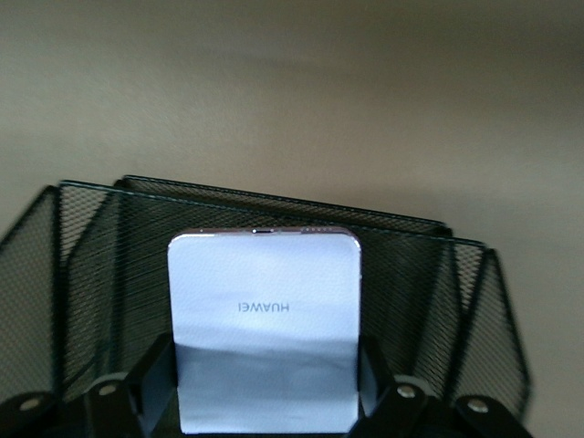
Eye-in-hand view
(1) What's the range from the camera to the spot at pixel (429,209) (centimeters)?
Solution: 26.2 centimeters.
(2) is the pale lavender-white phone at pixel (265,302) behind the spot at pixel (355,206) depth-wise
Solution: No.
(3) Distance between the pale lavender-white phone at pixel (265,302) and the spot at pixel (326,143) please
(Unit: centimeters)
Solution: 15.1 centimeters.
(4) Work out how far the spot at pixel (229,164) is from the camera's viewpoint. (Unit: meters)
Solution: 0.258 meters.
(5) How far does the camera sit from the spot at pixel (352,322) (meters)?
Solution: 0.137 meters.
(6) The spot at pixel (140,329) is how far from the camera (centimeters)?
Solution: 28.1 centimeters.
